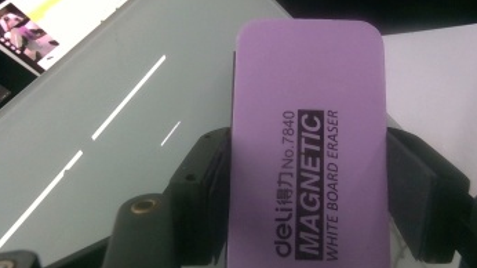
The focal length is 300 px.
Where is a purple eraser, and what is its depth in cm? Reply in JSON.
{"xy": [308, 220], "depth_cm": 8.0}
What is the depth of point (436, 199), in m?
0.066
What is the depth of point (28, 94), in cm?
10.2
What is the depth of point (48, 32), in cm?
146.8
